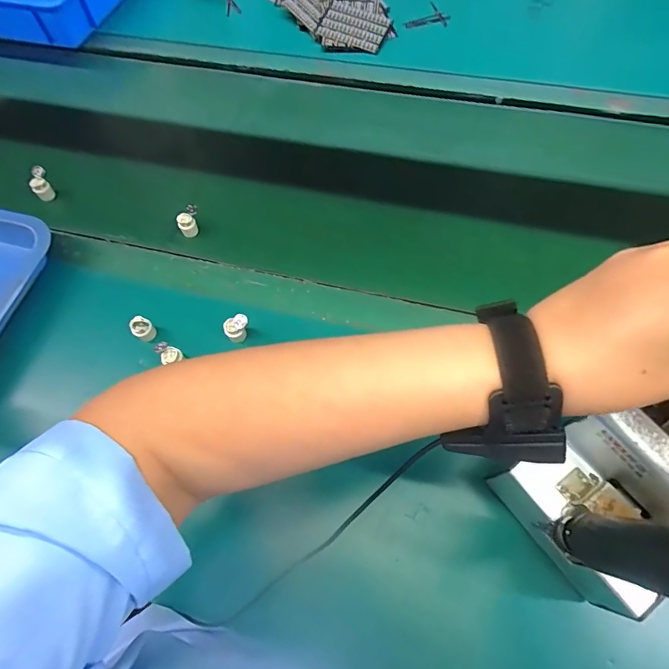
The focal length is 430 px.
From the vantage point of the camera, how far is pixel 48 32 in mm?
765

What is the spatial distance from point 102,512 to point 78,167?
622 millimetres

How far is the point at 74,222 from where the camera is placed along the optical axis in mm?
704

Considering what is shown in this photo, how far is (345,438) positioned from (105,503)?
11.7cm

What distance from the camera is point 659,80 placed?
2.894 feet

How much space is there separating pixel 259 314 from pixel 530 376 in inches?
13.72

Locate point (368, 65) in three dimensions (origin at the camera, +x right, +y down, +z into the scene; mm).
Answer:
(57, -459, 731)

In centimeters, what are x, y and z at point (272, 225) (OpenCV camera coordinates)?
(-11.2, -19.7, 77.1)

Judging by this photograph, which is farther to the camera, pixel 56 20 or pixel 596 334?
pixel 56 20

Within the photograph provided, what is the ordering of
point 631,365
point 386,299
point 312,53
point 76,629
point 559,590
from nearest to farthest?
point 76,629
point 631,365
point 559,590
point 386,299
point 312,53

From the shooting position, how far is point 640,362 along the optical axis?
195 millimetres

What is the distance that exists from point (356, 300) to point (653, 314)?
0.327 m

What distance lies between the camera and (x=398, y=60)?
29.24 inches

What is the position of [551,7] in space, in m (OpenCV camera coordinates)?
(0.403, -0.607, 0.796)

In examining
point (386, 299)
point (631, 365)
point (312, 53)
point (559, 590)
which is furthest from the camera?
point (312, 53)

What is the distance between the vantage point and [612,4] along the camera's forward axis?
2.673 ft

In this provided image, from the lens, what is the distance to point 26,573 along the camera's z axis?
0.544 feet

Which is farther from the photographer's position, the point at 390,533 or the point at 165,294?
the point at 165,294

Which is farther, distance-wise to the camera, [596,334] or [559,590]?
[559,590]

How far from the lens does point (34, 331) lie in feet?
1.614

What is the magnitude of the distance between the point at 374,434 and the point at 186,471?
9.9 centimetres

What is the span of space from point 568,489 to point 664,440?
0.079 meters

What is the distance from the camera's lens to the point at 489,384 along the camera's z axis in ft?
0.715
